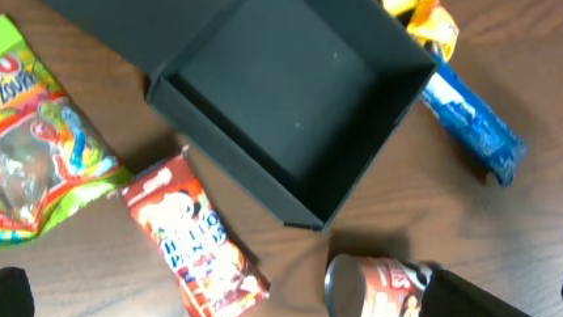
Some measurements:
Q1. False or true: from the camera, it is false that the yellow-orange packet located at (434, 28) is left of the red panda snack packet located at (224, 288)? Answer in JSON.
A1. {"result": "true"}

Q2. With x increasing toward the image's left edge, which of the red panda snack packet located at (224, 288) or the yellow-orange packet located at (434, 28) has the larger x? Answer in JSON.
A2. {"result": "the red panda snack packet"}

